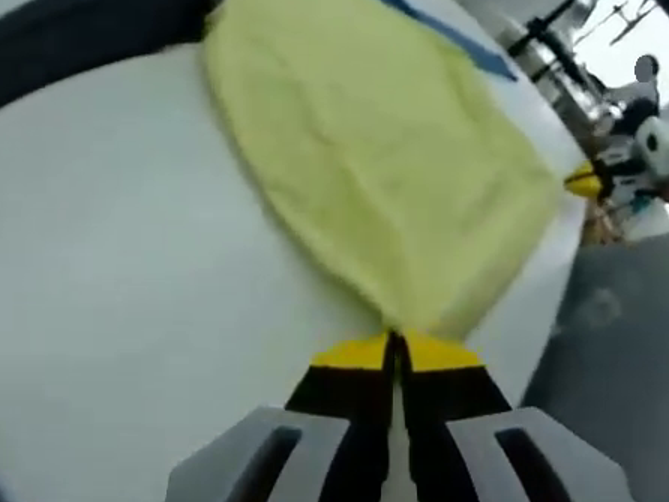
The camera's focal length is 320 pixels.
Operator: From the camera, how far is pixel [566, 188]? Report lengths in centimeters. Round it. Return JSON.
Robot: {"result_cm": 36}
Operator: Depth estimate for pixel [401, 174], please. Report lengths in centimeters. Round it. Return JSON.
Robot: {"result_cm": 19}
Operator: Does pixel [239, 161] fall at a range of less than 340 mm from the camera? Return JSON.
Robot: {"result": true}
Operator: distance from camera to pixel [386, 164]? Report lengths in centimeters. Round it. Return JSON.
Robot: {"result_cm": 19}
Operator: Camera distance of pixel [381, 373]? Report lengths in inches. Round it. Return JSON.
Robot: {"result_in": 4}
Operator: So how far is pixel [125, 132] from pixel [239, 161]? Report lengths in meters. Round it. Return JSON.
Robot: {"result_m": 0.06}
